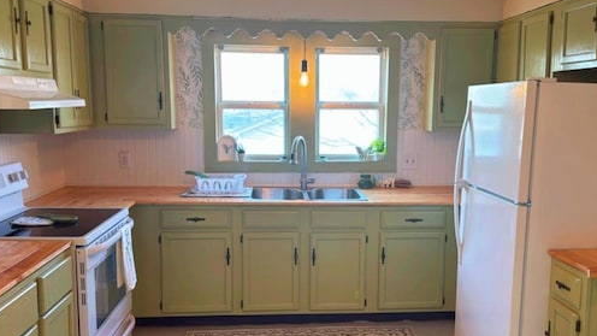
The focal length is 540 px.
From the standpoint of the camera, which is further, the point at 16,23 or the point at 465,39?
the point at 465,39

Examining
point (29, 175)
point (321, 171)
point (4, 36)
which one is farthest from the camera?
point (321, 171)

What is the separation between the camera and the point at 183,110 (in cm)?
421

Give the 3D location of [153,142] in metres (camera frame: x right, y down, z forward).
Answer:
(-1.12, -0.19, 4.23)

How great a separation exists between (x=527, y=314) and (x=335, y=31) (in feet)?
7.87

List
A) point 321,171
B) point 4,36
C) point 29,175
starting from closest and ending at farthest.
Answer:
1. point 4,36
2. point 29,175
3. point 321,171

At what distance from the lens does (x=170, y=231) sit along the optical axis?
12.2ft

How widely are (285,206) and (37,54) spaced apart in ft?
5.67

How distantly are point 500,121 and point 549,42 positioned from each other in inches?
39.3

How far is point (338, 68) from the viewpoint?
14.1ft

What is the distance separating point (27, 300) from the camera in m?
2.12

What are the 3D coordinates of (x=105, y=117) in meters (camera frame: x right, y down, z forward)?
(-1.37, -0.36, 3.93)

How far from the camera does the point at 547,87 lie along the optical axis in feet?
7.62

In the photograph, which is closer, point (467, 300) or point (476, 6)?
point (467, 300)

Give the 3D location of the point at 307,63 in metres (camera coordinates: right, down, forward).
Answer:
(0.07, -0.81, 4.18)

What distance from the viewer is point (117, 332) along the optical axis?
3.12m

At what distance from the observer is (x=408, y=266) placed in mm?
3769

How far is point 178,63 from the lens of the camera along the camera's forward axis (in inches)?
164

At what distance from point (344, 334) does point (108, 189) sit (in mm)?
2029

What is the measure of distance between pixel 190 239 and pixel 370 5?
6.91 feet

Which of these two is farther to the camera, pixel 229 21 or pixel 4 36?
pixel 229 21

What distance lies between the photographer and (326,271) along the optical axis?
376cm

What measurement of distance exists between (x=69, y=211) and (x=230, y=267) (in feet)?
3.62
